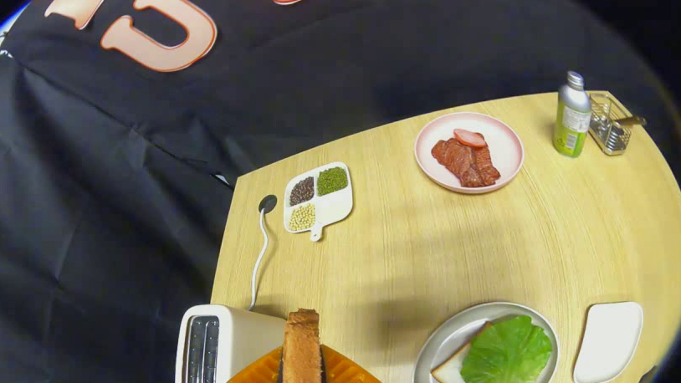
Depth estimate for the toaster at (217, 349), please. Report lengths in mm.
About 265 mm.

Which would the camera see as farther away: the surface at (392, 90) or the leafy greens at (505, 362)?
The surface at (392, 90).

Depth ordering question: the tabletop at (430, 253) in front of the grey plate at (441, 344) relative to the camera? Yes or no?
No.

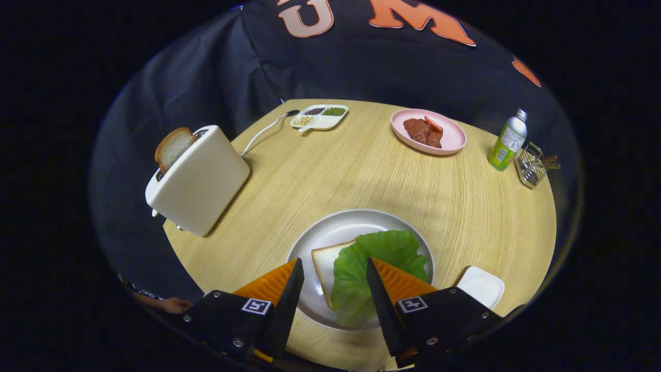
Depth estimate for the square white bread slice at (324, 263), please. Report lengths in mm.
About 197 mm.

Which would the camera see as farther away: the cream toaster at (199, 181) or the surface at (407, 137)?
The surface at (407, 137).

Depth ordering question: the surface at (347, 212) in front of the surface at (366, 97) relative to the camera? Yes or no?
Yes.

